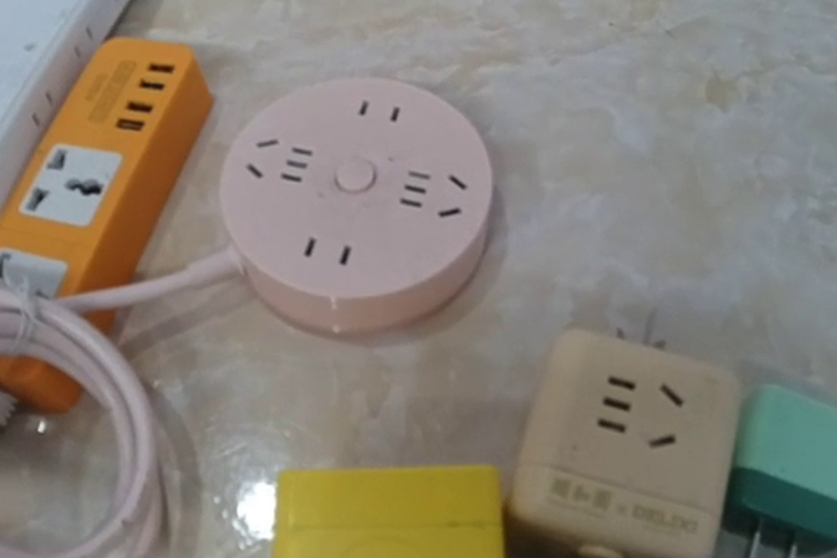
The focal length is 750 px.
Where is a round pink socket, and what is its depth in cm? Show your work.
Position in the image: (355, 189)
Endpoints: (232, 236), (491, 172)
Size in the image = √((491 - 232)² + (236 - 172)²) = 267 px
Physical size ≈ 9.6 cm
Distance = focal length · physical size / size in the image = 750 · 9.6 / 267 = 27.0 cm
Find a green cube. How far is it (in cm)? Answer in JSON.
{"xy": [797, 454], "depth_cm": 21.3}
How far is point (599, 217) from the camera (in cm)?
29.4
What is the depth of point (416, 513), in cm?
18.2
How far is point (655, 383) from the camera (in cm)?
19.8
